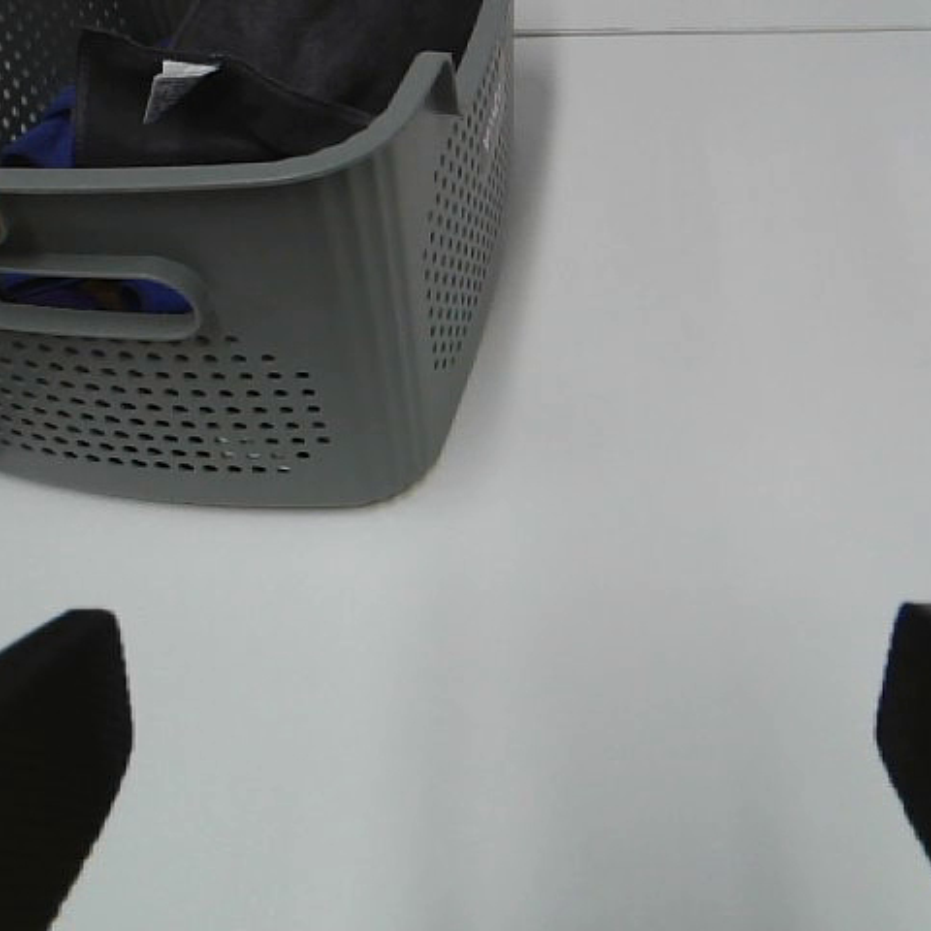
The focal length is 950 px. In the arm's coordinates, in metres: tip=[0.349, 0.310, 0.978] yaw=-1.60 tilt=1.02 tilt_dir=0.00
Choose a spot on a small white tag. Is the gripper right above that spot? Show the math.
Small white tag: at (183, 80)
Going straight down, the gripper lands: below the image
Offset right in the image ≈ -0.145 m
Offset up in the image ≈ 0.333 m
Image right, in the arm's axes = (cos(yaw), sin(yaw)) = (cos(-1.60), sin(-1.60)) = (-0.029, -1.000)
Image up, in the arm's axes = (-sin(yaw), cos(yaw)) = (1.000, -0.029)
Move = offset right × image right + offset up × image up = -0.145 × (-0.029, -1.000) + 0.333 × (1.000, -0.029) = (0.337, 0.135) m
Goal = tip + move = (0.349, 0.310) + (0.337, 0.135) = (0.686, 0.445) m
Length of the move = √(0.337² + 0.135²) = 0.363 m
Lined up (within 0.02 m)? 0.363 ≥ 0.02, so no
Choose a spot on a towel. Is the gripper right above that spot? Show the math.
Towel: at (280, 59)
Going straight down, the gripper lands: below the image
Offset right in the image ≈ -0.118 m
Offset up in the image ≈ 0.398 m
Image right, in the arm's axes = (cos(yaw), sin(yaw)) = (cos(-1.60), sin(-1.60)) = (-0.029, -1.000)
Image up, in the arm's axes = (-sin(yaw), cos(yaw)) = (1.000, -0.029)
Move = offset right × image right + offset up × image up = -0.118 × (-0.029, -1.000) + 0.398 × (1.000, -0.029) = (0.401, 0.106) m
Goal = tip + move = (0.349, 0.310) + (0.401, 0.106) = (0.750, 0.416) m
Length of the move = √(0.401² + 0.106²) = 0.415 m
Lined up (within 0.02 m)? 0.415 ≥ 0.02, so no
